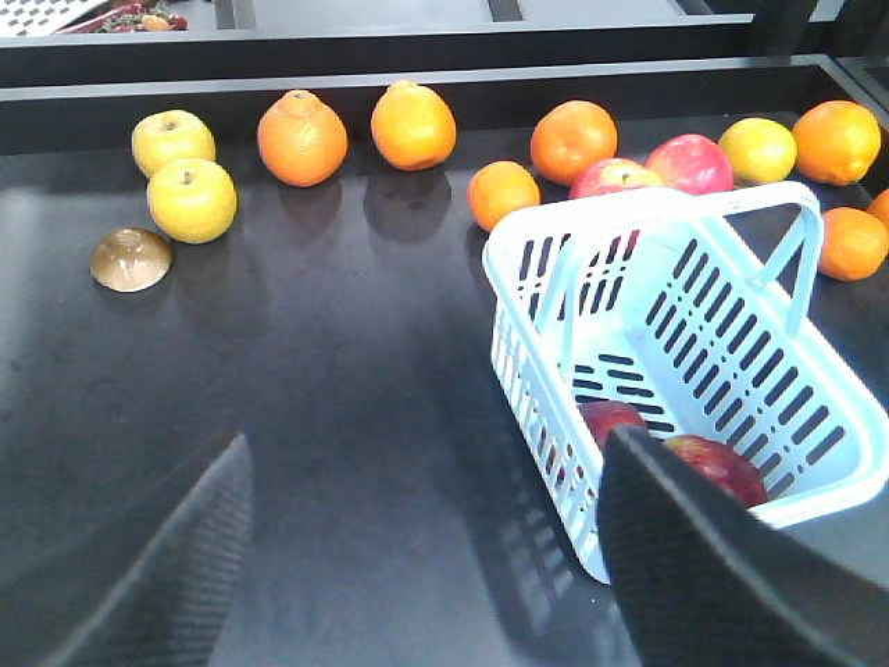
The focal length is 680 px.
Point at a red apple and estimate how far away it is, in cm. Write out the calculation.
Pixel: (689, 163)
Edge pixels: (645, 163), (729, 163)
Apparent span = 729 − 645 = 84 px
Physical span ≈ 8.1 cm
Distance from the camera = focal length × physical span / apparent span = 680 × 8.1 / 84 = 65.6 cm
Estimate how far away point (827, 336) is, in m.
0.651
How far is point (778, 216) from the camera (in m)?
0.760
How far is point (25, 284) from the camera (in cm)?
62.8
